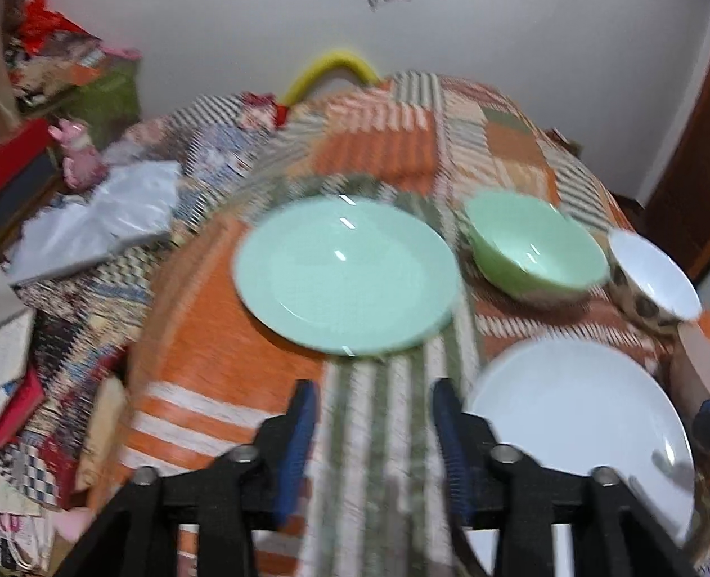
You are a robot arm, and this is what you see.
Work out how far the green plate located at (345, 277) is from the camera's viewpoint. Report lengths in centimeters. No need to be exact.

28 centimetres

Let me know the depth of the surface at (399, 88). Report lengths in centimeters. No need to be exact.

66 centimetres

I'd like the distance from the camera to the white plate located at (579, 415). Report lengths in centimeters. No need to be exact.

19 centimetres

Where along the depth axis is the patchwork-covered table located at (241, 365), counting from the camera (centimeters)? No need to be exact.

22 centimetres

How far off is the surface at (374, 232) from whoever took this picture (centimeters)? No need to be exact.

33 centimetres

Where along the depth axis is the surface at (387, 18), counting from the camera (centimeters)? No need to be exact.

116 centimetres

What's the additional depth of the green bowl located at (535, 250) compared with the surface at (419, 425) (centimeters)? No need to be exact.

13 centimetres

please estimate depth for the surface at (106, 250)
Report lengths in centimeters. No need to be exact.

48 centimetres

